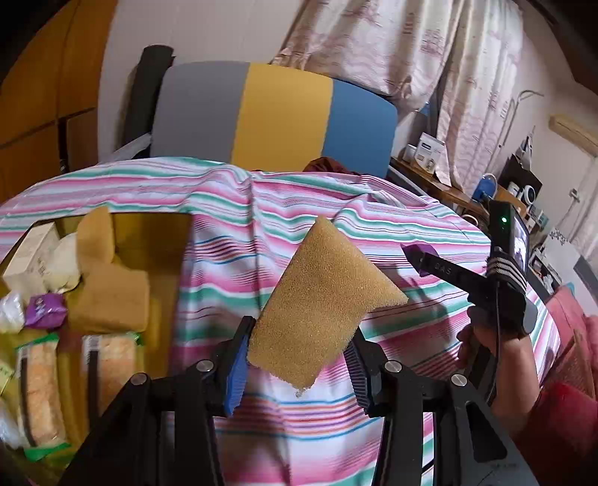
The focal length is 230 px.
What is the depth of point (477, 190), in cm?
146.2
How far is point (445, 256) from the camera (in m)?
0.428
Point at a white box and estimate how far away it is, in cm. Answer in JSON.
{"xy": [428, 152], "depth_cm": 108.1}
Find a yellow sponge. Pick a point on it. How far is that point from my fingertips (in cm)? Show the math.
Where the fingertips would meet: at (296, 321), depth ≈ 13.1 cm
Yellow sponge: at (329, 286), depth ≈ 10.3 cm
Ahead = object depth − fingertip depth = 10.3 − 13.1 = -2.8 cm
Right of the fingertips ≈ 1.5 cm
Down from the fingertips ≈ -2.4 cm
Distance = √(ahead² + right² + down²) = √((-2.8)² + 1.5² + (-2.4)²) = 4.0 cm
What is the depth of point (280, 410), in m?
0.142
